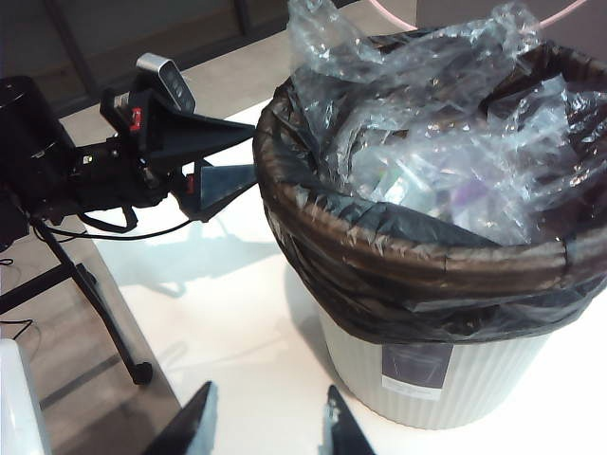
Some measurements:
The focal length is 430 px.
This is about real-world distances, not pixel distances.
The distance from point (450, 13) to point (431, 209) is 0.66 meters.
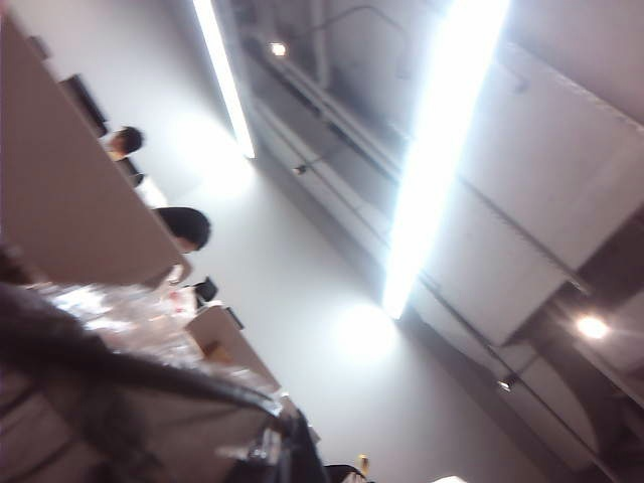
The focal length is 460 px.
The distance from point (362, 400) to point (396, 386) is 0.39 meters.
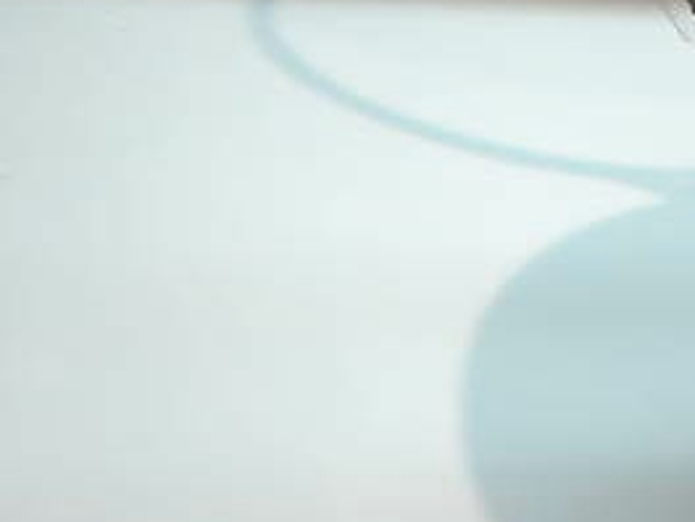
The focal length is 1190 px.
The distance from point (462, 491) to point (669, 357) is 0.10 meters.
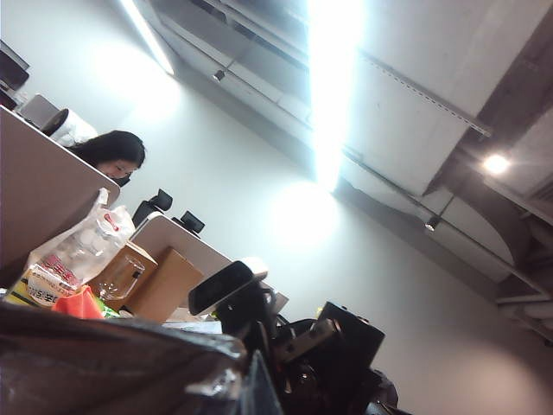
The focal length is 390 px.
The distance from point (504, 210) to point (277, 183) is 2.56 meters.
